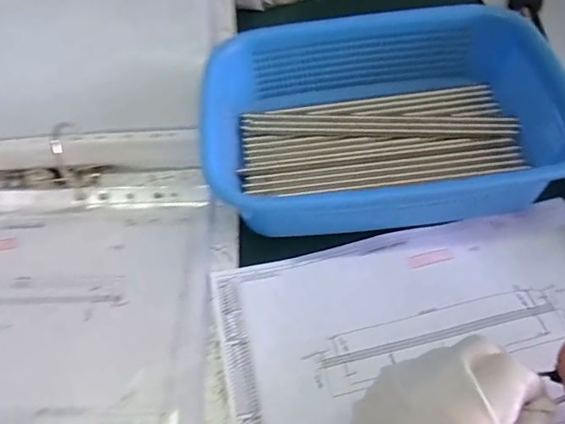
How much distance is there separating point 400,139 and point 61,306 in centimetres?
31.2

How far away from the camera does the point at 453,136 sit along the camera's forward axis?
432 mm

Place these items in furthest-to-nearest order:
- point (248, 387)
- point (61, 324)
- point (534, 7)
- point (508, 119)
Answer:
point (534, 7)
point (508, 119)
point (61, 324)
point (248, 387)

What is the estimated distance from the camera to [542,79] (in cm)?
38.8

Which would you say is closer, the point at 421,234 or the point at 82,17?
the point at 421,234

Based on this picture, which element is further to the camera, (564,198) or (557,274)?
(564,198)

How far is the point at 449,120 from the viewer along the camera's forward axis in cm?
43.9

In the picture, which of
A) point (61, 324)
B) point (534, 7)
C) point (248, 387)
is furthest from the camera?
point (534, 7)

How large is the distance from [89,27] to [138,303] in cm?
32.9

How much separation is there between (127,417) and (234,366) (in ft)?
0.250

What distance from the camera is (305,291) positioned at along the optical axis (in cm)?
36.7

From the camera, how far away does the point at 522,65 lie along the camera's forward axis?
0.408 meters

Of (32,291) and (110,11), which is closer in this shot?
(32,291)

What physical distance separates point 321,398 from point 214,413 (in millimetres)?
71

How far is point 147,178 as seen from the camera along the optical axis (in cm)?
45.2

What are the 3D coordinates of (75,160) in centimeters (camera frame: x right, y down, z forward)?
(-16.7, -4.2, 39.9)

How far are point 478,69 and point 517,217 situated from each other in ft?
0.527

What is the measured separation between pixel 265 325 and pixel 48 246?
0.634 feet

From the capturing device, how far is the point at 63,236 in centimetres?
40.6

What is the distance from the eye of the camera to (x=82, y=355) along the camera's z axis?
34.8cm

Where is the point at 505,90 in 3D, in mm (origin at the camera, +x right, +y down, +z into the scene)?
(201, -109, 439)

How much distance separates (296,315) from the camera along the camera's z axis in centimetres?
35.7

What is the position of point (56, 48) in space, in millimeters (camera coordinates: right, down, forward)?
(-243, -176, 536)
